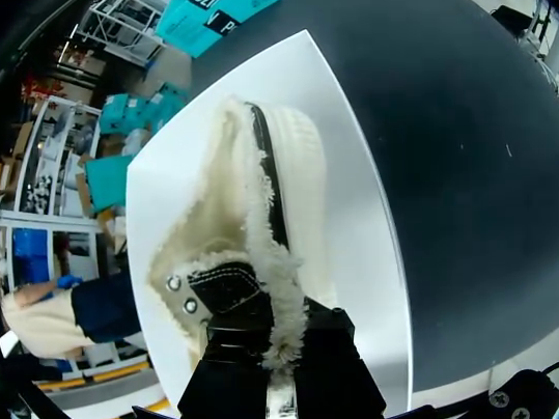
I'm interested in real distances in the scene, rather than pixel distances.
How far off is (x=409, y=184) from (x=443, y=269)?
4.04 inches

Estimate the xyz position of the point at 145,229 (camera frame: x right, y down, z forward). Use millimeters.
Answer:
(-191, 28, 271)

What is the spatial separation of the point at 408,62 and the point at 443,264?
266 mm

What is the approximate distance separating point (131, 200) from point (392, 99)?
0.38 meters

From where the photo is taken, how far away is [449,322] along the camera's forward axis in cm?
16.6

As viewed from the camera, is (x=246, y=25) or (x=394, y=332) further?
(x=246, y=25)

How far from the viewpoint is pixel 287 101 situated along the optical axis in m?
0.21

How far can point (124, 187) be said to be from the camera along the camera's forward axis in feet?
4.21

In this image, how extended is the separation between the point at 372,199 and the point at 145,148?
0.29 meters

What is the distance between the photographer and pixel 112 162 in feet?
4.00

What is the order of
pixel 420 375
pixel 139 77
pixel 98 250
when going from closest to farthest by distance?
pixel 420 375 → pixel 98 250 → pixel 139 77

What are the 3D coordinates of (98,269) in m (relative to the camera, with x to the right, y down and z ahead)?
(-1.569, 0.508, 1.360)

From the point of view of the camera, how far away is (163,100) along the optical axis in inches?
59.14

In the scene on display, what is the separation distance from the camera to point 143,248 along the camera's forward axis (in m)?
0.26

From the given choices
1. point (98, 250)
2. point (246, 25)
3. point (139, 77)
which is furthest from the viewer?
point (139, 77)

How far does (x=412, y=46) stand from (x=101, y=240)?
2.17 meters

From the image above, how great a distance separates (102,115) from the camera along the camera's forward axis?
1371 millimetres

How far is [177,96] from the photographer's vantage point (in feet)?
5.27

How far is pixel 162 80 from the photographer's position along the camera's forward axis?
2.23 meters

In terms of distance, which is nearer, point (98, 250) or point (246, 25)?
point (246, 25)

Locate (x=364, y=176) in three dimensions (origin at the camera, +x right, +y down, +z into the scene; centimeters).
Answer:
(9.7, -3.8, 23.7)

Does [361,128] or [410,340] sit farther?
[361,128]

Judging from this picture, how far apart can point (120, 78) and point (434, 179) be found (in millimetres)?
4125
